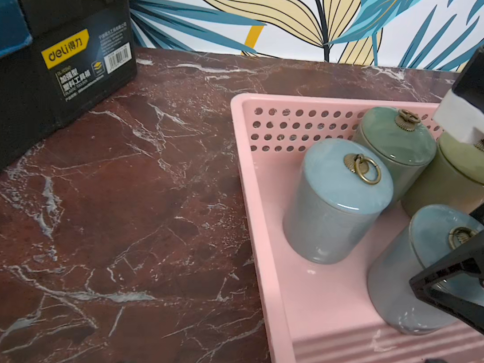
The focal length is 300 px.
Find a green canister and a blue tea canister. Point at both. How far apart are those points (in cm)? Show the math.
Green canister: at (393, 133), depth ≈ 28.9 cm
Blue tea canister: at (343, 196), depth ≈ 23.1 cm
Offset in the image plane ≈ 8.4 cm
Depth offset = 28.9 - 23.1 = 5.8 cm
Distance = √(offset in the image plane² + depth offset²) = √(8.4² + 5.8²) = 10.2 cm
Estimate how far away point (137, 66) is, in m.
0.42
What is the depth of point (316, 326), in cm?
26.0
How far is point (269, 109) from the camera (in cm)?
30.7
